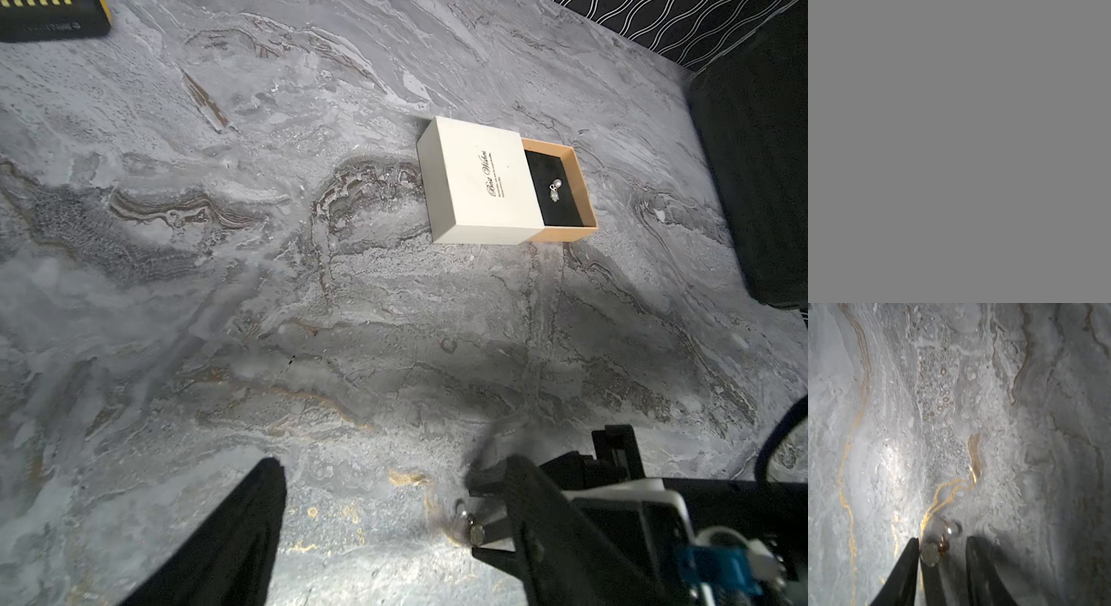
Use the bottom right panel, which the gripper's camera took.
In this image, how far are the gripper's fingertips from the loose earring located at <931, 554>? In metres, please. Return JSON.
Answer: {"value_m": 0.010}
